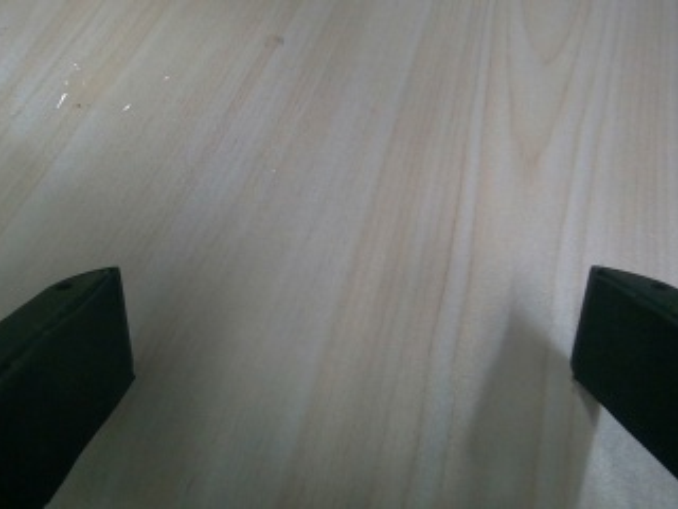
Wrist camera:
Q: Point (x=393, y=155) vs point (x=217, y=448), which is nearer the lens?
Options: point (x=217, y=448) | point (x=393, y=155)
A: point (x=217, y=448)
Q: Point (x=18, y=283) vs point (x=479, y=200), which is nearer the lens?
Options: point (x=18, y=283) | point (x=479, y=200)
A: point (x=18, y=283)
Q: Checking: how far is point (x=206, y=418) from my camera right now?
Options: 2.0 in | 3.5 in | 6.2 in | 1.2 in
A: 3.5 in
